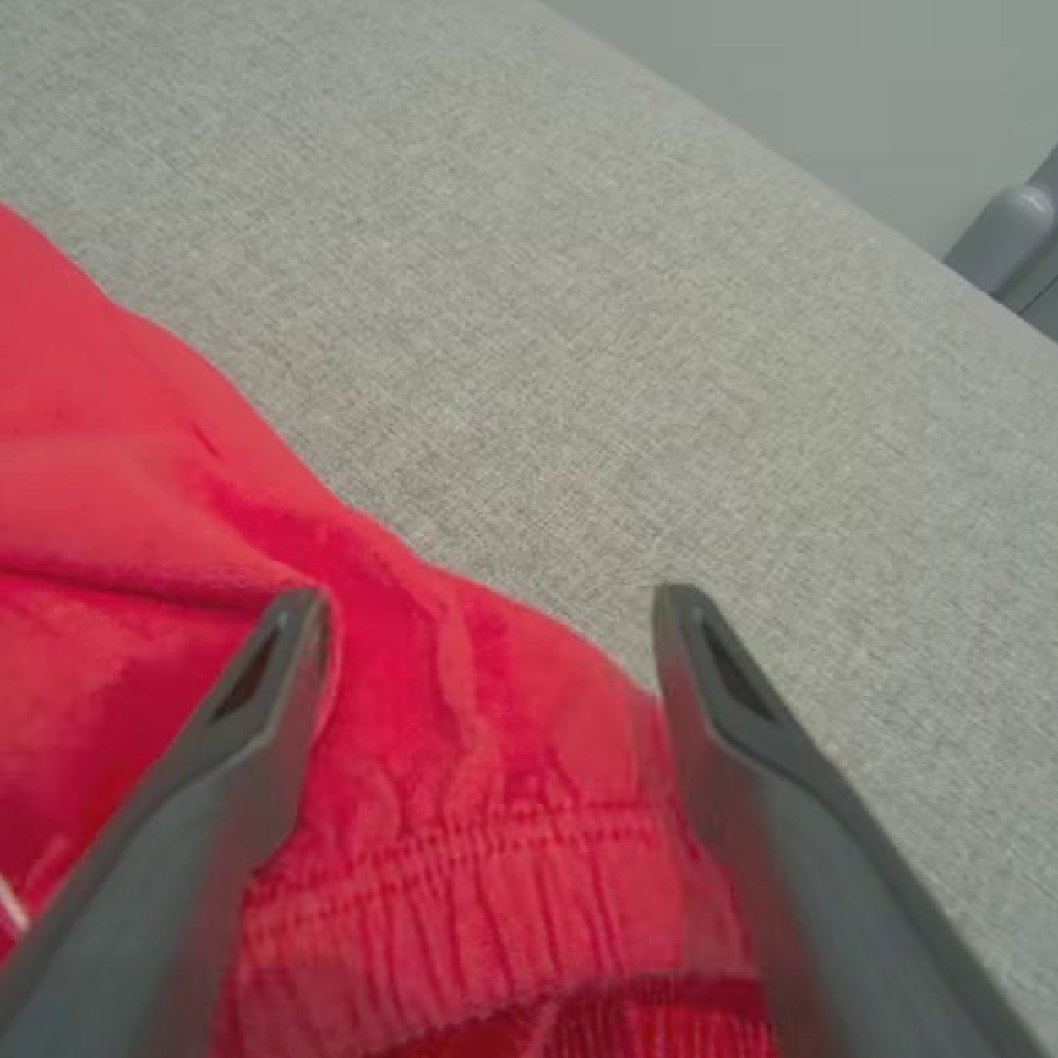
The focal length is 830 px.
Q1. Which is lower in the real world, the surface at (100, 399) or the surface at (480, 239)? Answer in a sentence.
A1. The one that's lower is the surface at (480, 239).

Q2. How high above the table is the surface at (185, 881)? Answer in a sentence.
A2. The surface at (185, 881) is 7.2 centimeters above the table.

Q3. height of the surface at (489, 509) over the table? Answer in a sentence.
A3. Measured up from the table, the surface at (489, 509) is at 0.0 centimeters.

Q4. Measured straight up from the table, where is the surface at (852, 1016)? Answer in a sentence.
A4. Measured up from the table, the surface at (852, 1016) is at 8.6 centimeters.

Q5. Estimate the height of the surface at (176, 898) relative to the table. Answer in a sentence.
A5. Relative to the table, the height of the surface at (176, 898) is 7.3 centimeters.

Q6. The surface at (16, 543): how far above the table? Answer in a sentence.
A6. Measured up from the table, the surface at (16, 543) is at 4.0 centimeters.

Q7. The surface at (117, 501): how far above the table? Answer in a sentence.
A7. The surface at (117, 501) is 4.2 centimeters above the table.

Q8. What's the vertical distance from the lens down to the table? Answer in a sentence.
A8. The camera is 14.9 centimeters above the table.

